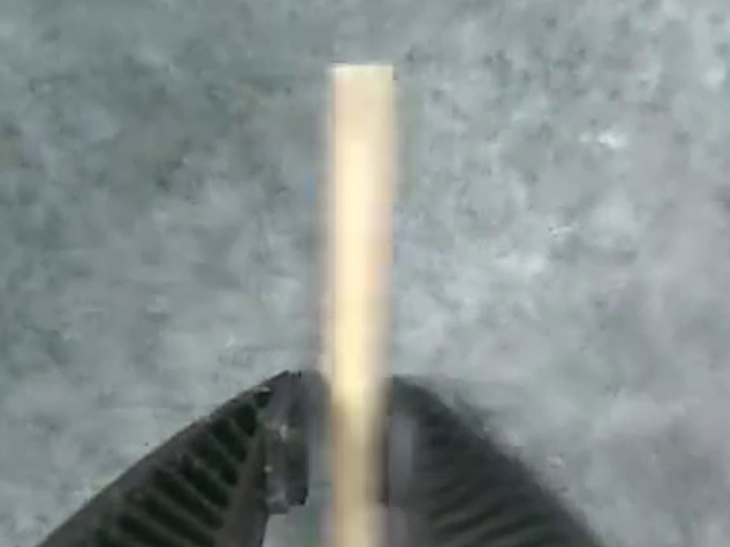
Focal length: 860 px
- I want to know how far the surface at column 437, row 126 is from the surface at column 648, row 405.
- about 5.2 centimeters
- What is the depth value of the chopstick at column 359, row 225?
- about 12.0 centimeters
- What is the Euclidean distance between the surface at column 677, row 323 and the chopstick at column 359, row 225?
- about 4.8 centimeters
- Camera distance of the surface at column 397, row 349?
- about 12.5 centimeters
- Could you estimate how far the surface at column 648, row 405 is from the camera?
- about 12.7 centimeters
- Find the distance between the surface at column 302, row 6 and the camera.
- about 11.6 centimeters
- Say the depth of the surface at column 185, row 368.
- about 12.6 centimeters
- Using depth, how far is the surface at column 302, row 6 from the surface at column 324, row 283?
- about 3.8 centimeters
